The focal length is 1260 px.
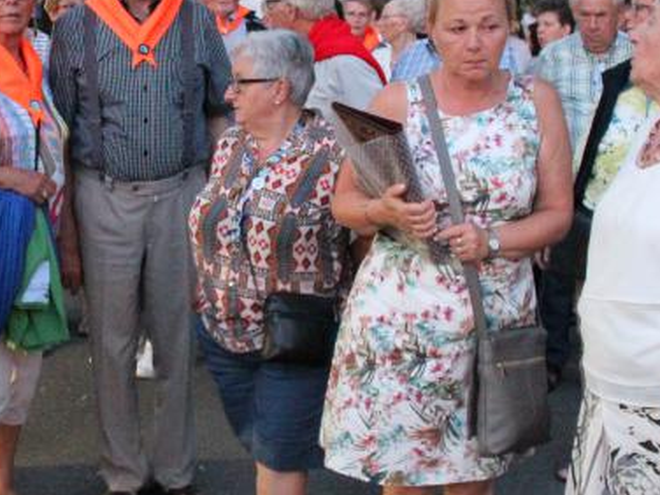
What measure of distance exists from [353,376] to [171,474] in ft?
5.00

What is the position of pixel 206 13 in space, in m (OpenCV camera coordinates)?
(-0.46, -0.86, 4.64)

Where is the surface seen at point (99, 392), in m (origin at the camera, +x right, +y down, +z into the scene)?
(-0.86, 0.54, 4.69)

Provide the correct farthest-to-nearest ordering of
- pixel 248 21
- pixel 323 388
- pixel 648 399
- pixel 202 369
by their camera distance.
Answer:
pixel 248 21 > pixel 202 369 > pixel 323 388 > pixel 648 399

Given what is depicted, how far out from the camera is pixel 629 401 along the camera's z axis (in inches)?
119

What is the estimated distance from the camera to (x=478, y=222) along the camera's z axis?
3.41m

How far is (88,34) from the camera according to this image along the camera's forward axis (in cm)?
446

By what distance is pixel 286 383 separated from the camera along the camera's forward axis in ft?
12.4

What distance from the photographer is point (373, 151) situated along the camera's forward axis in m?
3.26

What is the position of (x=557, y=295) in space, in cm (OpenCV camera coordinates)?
(116, 25, 658)

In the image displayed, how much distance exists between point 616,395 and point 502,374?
40 centimetres

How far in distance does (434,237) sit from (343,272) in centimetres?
59

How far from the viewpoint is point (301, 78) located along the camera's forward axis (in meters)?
3.80

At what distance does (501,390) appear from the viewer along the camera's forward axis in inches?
133

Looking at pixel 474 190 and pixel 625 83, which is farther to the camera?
pixel 625 83

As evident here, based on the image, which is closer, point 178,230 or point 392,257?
point 392,257

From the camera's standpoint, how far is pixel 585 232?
521 centimetres

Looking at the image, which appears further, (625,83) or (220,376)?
(625,83)

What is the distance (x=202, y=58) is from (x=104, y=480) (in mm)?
1693

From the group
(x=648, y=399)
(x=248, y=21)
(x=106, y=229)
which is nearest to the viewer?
(x=648, y=399)

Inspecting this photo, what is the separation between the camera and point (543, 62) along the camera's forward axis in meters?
6.79

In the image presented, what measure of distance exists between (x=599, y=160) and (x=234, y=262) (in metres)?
1.85

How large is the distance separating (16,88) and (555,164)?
1.91 meters
